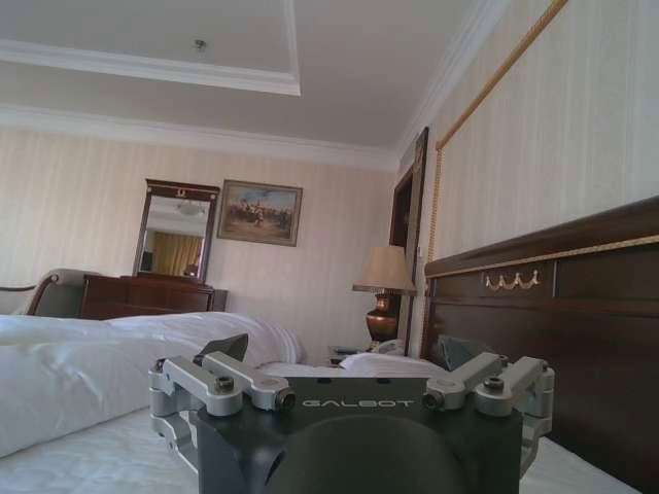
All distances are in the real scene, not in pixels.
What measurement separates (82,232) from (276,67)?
256.8 centimetres

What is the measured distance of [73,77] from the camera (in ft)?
10.921

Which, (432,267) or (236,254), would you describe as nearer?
(432,267)

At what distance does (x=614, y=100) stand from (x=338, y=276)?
10.354ft

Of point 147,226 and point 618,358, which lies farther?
point 147,226

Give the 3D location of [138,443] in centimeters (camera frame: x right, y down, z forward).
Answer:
(-41.2, 42.6, 88.1)

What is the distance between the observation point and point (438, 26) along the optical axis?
2.271 meters

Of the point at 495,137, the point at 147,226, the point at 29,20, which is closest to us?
the point at 495,137

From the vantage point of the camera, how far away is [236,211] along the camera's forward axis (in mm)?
4070

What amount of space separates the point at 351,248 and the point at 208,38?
2.215m

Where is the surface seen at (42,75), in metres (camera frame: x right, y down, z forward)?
(-2.369, -1.462, 3.346)

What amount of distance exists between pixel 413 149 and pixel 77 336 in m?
3.016

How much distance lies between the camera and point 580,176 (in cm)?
108.5

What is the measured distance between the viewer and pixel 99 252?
157.17 inches

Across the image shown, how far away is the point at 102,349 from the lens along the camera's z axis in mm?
1006

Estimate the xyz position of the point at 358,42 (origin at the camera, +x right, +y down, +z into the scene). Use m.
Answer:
(0.207, -1.294, 2.504)

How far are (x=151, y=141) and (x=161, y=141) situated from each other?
0.095 metres

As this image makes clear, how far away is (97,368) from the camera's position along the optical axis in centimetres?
94.0

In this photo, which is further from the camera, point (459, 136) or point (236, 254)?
point (236, 254)

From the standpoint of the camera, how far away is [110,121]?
410.6cm

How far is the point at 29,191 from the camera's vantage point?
13.258ft

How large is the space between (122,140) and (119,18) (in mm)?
1680

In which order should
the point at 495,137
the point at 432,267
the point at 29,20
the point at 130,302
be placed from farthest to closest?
the point at 130,302 → the point at 29,20 → the point at 432,267 → the point at 495,137
